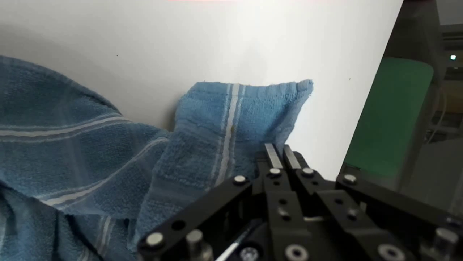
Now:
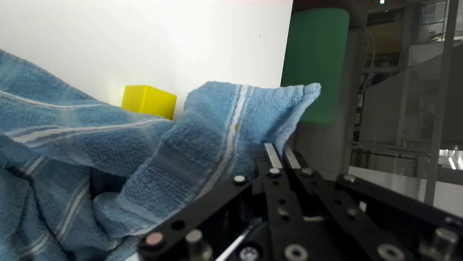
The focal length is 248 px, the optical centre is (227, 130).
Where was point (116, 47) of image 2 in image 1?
[237, 71]
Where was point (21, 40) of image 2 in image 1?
[175, 54]
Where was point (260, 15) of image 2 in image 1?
[355, 59]
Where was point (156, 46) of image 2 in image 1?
[266, 74]
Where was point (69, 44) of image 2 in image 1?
[206, 63]
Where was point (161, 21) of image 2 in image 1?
[276, 53]
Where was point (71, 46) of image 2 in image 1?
[207, 65]
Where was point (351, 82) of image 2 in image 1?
[415, 137]
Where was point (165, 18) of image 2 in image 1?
[280, 51]
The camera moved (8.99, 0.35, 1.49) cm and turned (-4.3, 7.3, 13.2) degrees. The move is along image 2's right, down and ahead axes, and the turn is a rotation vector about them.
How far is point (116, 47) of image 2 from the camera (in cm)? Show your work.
In image 1: (237, 71)
Lens distortion: small
With the camera's turn undone = (237, 71) rotated by (4.3, -7.3, -13.2) degrees = (189, 54)
Parallax in x = 189 − 116 = 73 px
Pixels from centre = 189 − 227 = -38 px
Depth = (focal length × move right − pixels from centre × move ahead) / parallax = (248 × 8.99 − (-38) × 1.49) / 73 = (2229.52 − (-56.62)) / 73 = 2286.14 / 73 = 31.3 cm
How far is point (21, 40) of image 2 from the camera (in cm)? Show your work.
In image 1: (175, 54)
Lens distortion: small
With the camera's turn undone = (175, 54) rotated by (4.3, -7.3, -13.2) degrees = (120, 48)
Parallax in x = 120 − 21 = 99 px
Pixels from centre = 120 − 227 = -107 px
Depth = (focal length × move right − pixels from centre × move ahead) / parallax = (248 × 8.99 − (-107) × 1.49) / 99 = (2229.52 − (-159.43)) / 99 = 2388.95 / 99 = 24.1 cm
